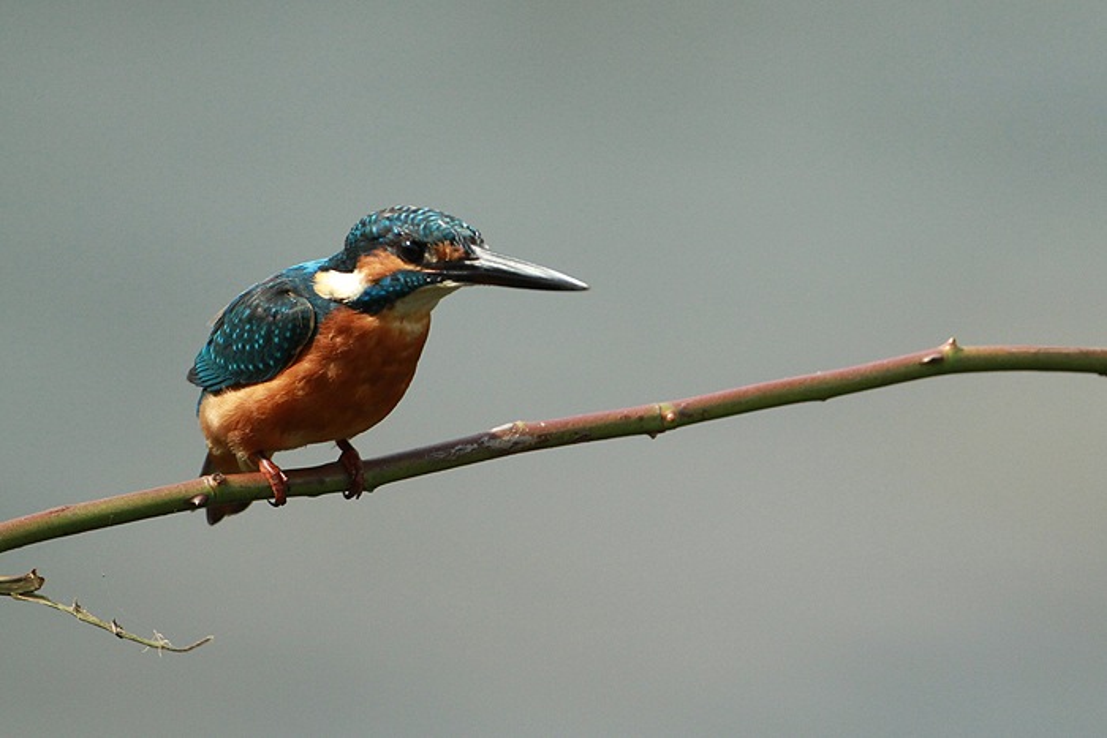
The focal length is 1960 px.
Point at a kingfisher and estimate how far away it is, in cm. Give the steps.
Location: (337, 342)
Endpoints: (201, 471), (476, 231)
Size in the image = √((476 − 201)² + (471 − 231)²) = 365 px
Actual size ≈ 9.2 cm
Depth = focal length × actual size / size in the image = 1960 × 9.2 / 365 = 49.4 cm
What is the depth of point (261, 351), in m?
0.51
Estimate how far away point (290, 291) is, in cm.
50.3
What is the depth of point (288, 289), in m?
0.50
